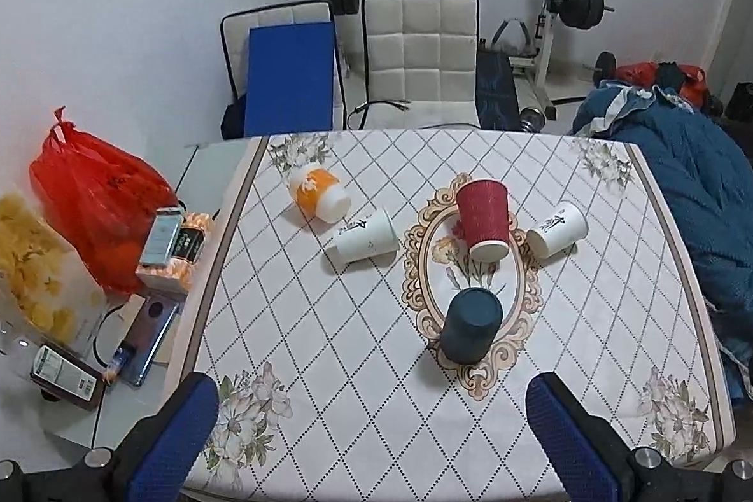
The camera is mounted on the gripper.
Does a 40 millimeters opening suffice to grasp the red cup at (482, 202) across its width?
No
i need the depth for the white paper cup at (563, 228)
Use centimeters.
It's 56.4 centimeters away.
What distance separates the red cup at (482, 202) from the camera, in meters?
I'd estimate 0.584 meters.
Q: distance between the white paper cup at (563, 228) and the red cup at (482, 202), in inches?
5.5 inches
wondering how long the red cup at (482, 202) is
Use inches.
That's around 5.2 inches.
